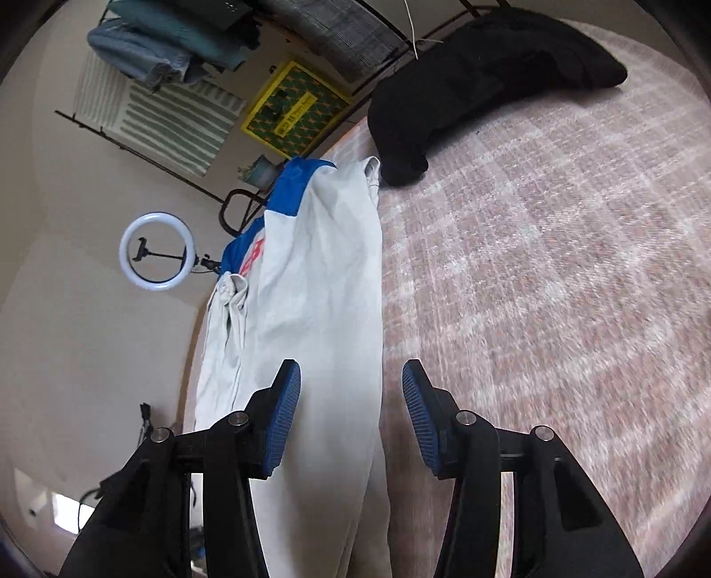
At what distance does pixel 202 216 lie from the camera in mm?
1658

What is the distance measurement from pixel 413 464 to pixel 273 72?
112.9 centimetres

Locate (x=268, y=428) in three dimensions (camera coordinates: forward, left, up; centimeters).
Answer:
(7.4, 2.5, -4.1)

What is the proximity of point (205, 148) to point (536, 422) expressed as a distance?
122.3 centimetres

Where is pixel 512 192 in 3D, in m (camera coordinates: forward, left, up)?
(0.135, -0.096, 0.061)

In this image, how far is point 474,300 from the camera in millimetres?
132

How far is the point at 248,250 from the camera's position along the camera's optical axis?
0.496 m

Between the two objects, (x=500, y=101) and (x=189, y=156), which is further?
(x=189, y=156)

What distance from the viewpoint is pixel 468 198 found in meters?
0.161

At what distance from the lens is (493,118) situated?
16.5cm

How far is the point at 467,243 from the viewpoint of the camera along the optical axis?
0.149 meters

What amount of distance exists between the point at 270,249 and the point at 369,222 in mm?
159

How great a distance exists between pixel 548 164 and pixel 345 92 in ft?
2.808

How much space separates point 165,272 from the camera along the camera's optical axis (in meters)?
2.178

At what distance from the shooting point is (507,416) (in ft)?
0.313

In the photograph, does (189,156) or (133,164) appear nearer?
(189,156)

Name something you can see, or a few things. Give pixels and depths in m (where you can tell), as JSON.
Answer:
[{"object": "black folded garment", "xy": [480, 80], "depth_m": 0.144}, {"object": "ring light", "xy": [156, 251]}, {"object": "yellow-green box", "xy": [293, 111], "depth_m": 0.742}, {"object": "small plant pot", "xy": [262, 171], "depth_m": 1.008}]

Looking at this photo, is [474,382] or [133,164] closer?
[474,382]
